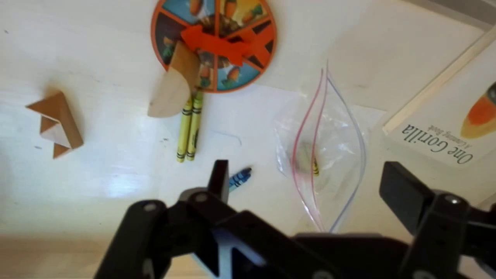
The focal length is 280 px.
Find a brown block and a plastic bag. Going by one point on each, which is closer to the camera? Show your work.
Brown block: pixel (62, 125), depth ≈ 23.8 cm
Plastic bag: pixel (338, 155), depth ≈ 34.5 cm
Comparison: 23.8 < 34.5
Closer to the camera: brown block
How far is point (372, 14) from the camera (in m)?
0.23
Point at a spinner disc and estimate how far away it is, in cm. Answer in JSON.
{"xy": [227, 56], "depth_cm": 22.7}
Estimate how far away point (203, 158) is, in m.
0.32
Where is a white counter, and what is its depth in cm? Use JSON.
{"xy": [89, 202], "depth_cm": 34.6}
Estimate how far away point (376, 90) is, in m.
0.28
